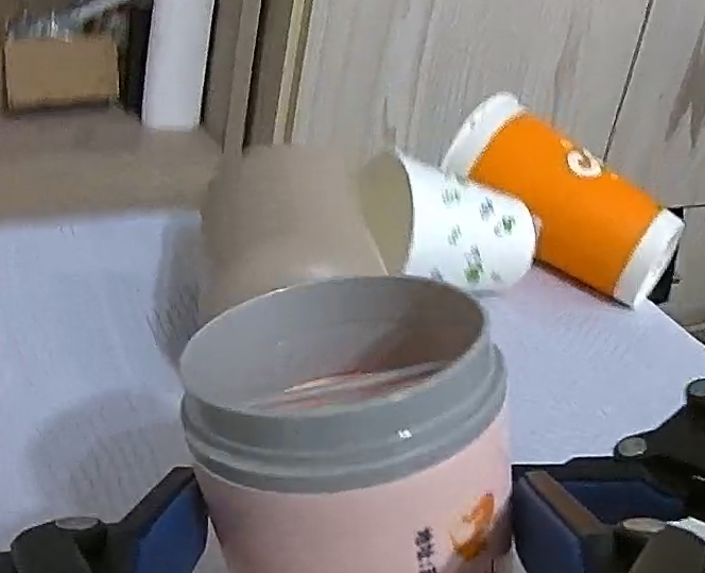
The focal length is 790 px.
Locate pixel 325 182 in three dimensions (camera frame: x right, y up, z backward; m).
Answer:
(-0.012, 0.045, -0.338)

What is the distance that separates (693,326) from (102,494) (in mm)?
1124

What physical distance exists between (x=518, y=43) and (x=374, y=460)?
681mm

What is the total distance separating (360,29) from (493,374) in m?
0.576

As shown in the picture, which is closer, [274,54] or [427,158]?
[274,54]

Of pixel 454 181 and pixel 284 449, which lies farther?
pixel 454 181

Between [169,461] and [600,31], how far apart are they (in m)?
0.666

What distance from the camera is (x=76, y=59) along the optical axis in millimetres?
727

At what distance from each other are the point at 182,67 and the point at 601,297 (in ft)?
1.543

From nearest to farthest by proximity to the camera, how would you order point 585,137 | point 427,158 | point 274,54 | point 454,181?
point 454,181 < point 274,54 < point 427,158 < point 585,137

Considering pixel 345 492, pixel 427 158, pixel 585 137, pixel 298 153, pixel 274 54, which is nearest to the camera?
pixel 345 492

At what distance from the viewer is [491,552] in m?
0.132

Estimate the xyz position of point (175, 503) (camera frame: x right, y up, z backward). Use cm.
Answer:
(-3.0, -3.7, -12.9)

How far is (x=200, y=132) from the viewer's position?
30.00 inches

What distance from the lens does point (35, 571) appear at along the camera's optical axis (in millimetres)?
86

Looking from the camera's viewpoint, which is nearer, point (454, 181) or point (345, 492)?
point (345, 492)

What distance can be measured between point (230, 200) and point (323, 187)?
39 millimetres

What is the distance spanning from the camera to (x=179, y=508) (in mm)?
129

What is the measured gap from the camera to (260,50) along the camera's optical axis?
2.271ft

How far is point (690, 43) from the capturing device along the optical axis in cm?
82.5

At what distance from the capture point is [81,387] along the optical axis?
0.987 feet

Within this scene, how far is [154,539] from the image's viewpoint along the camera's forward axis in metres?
0.115

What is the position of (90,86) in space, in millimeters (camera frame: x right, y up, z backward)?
(-260, 199, -742)
